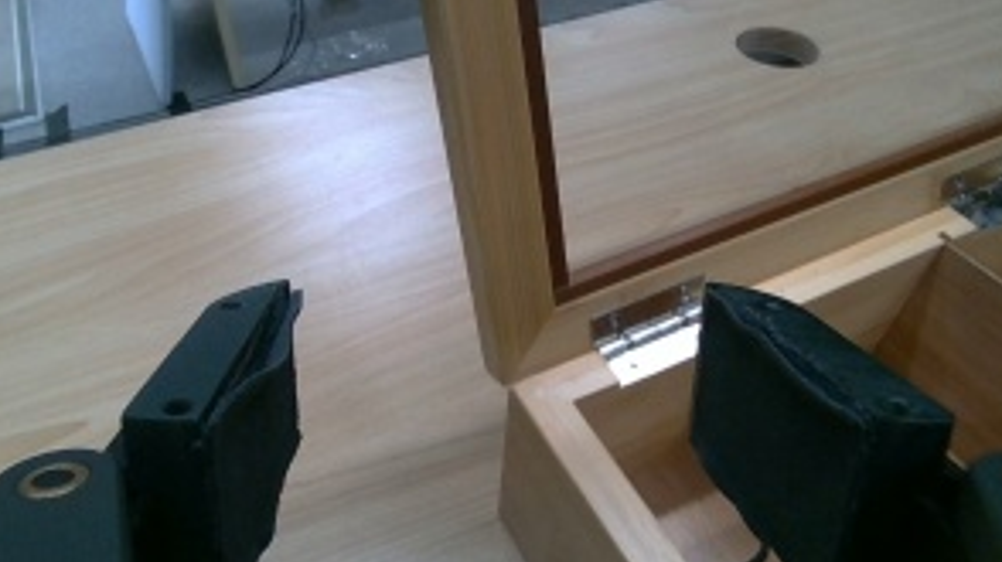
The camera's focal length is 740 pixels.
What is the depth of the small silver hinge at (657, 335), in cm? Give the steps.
Physical size ≈ 1.9 cm
Opposite edges: (644, 302), (670, 365)
Size in pixels = √((670 - 644)² + (365 - 302)²) = 68 px
Depth = focal length · physical size / size in pixels = 740 · 1.9 / 68 = 20.7 cm
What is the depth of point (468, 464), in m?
0.26
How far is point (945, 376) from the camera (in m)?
0.24
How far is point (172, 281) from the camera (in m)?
0.33
